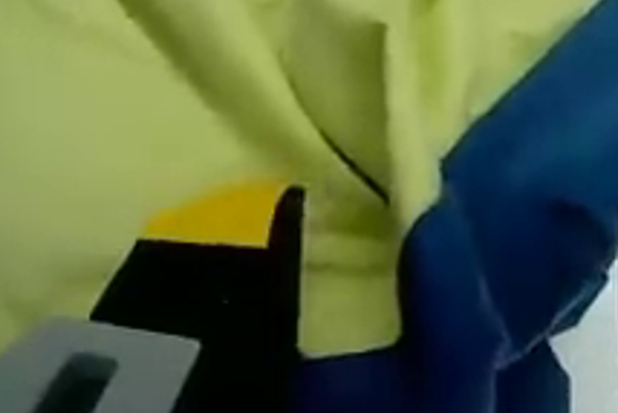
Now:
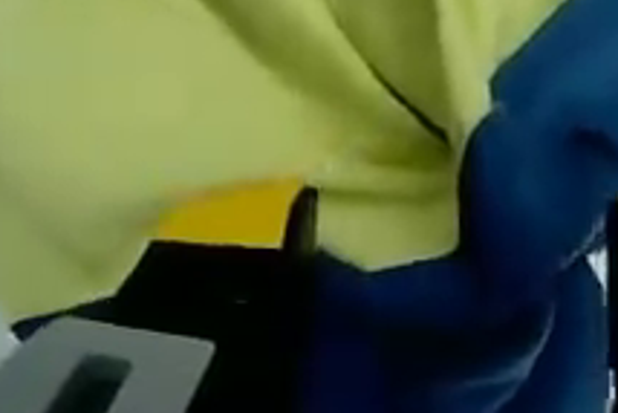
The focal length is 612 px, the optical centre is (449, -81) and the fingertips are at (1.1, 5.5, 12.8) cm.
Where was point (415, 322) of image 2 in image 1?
[354, 407]
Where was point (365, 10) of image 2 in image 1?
[315, 69]
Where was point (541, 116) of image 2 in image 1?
[509, 188]
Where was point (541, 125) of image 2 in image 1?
[508, 198]
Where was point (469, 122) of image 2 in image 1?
[411, 211]
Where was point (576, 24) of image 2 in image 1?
[555, 81]
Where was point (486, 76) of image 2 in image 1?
[440, 152]
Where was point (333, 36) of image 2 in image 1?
[282, 94]
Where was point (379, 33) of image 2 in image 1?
[329, 94]
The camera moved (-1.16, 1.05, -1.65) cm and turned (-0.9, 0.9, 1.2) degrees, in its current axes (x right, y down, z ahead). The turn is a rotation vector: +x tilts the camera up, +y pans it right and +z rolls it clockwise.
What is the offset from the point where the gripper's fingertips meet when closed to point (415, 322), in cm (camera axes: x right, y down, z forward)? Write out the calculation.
Same point in image 1: (354, 407)
Lens distortion: too large to triangulate
Depth: about 11.6 cm
Right of the camera: about -0.8 cm
Down from the camera: about 9.1 cm
Offset = (right, down, depth) - fingertips = (-0.8, 9.1, 11.6) - (1.1, 5.5, 12.8) = (-1.9, 3.6, -1.2) cm
If I closed now, would that point be between the fingertips? no
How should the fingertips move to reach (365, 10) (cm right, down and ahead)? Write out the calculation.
Same point in image 1: (315, 69)
Lens distortion: small
With the camera's turn undone = (315, 69) rotated by (0.9, -0.9, -1.2) degrees = (308, 62)
Shift in x = 308 - 365 = -57 px
Pixels from centre = 308 - 449 = -141 px
Depth = (focal length * move right - pixels from centre * move ahead) / shift = (612 * (-1.16) - (-141) * (-1.65)) / (-57) = (-709.92 - 232.65) / (-57) = -942.57 / (-57) = 16.5 cm
Right of the camera = (x - centre x) * depth / focal length = (365 - 449) * 16.5 / 612 = -2.3 cm
Down from the camera = (y - centre y) * depth / focal length = (10 - (-81)) * 16.5 / 612 = 2.5 cm
Offset = (right, down, depth) - fingertips = (-2.3, 2.5, 16.5) - (1.1, 5.5, 12.8) = (-3.4, -3.0, 3.7) cm
If I closed now, would that point be between the fingertips? no
